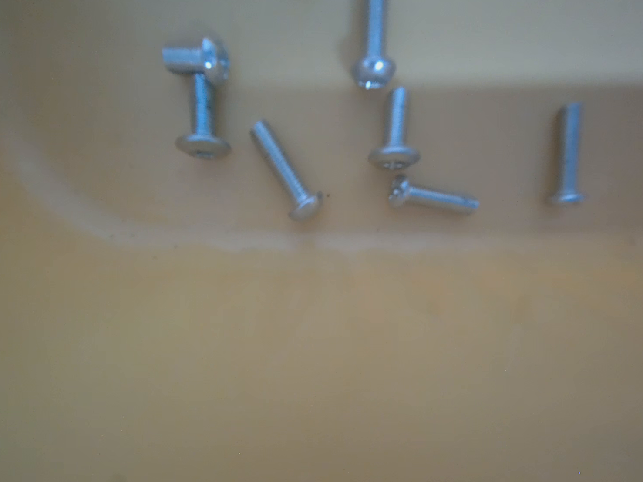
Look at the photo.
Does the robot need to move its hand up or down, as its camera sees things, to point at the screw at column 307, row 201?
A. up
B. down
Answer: A
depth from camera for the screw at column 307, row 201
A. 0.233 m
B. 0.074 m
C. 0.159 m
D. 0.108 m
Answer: B
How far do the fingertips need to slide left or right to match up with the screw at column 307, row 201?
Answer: Left: 0.004 m.
